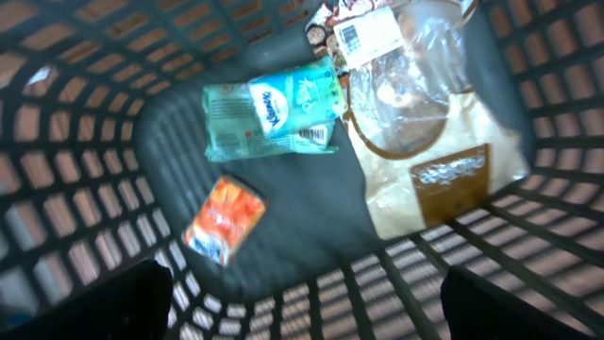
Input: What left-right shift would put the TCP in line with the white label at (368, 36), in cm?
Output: For the white label at (368, 36): 5.7 cm right.
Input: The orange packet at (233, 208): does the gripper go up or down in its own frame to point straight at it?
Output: Move down.
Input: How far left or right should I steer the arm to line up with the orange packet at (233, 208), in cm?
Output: It's 6.5 cm left.
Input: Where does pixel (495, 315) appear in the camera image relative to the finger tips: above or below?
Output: In the camera image, pixel (495, 315) is below the finger tips.
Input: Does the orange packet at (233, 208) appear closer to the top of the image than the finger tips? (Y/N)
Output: Y.
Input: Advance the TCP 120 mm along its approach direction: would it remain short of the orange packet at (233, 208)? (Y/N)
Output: Y
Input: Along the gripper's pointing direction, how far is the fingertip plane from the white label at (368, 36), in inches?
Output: Estimated 8.5 in.
